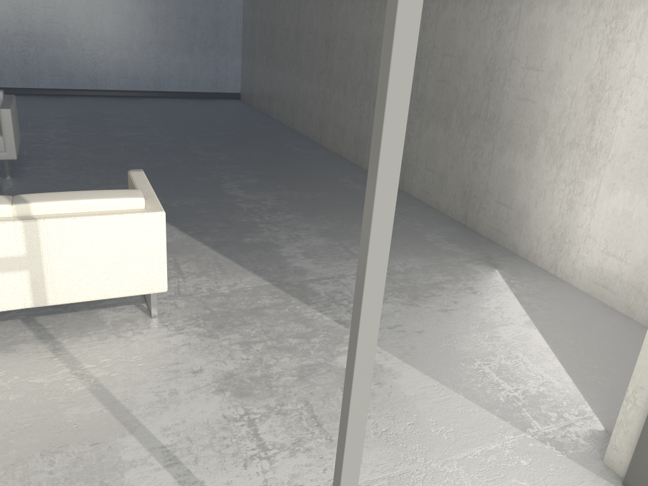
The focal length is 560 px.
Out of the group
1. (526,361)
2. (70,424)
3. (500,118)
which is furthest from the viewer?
(500,118)

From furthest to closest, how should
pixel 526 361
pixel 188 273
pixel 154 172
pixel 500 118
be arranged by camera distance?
pixel 154 172
pixel 500 118
pixel 188 273
pixel 526 361

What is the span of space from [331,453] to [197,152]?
15.7 ft

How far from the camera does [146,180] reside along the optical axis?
10.4 feet

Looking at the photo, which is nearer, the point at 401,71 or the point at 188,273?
the point at 401,71

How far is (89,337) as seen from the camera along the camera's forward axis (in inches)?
107

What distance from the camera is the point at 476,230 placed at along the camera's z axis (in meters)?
4.61

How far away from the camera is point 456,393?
8.35 feet

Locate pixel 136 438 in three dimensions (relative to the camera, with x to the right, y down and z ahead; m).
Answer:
(-0.71, 0.74, 2.12)

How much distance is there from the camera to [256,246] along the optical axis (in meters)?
3.94

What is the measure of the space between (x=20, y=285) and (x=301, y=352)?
52.7 inches

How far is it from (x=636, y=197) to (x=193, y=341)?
263 centimetres

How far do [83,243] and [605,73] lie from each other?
311 centimetres

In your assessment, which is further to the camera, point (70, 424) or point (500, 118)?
point (500, 118)

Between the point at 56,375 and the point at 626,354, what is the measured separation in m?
2.82

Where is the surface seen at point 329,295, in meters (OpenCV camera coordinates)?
(0.03, 0.31, 3.34)

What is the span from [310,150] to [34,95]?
5012 mm

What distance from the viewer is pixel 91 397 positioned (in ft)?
7.60

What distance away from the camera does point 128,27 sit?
9.07 m

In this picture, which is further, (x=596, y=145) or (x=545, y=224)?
(x=545, y=224)

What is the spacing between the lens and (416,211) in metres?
4.98

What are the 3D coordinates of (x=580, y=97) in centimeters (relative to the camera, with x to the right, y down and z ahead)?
(163, -92, 357)

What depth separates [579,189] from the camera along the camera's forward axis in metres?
3.64
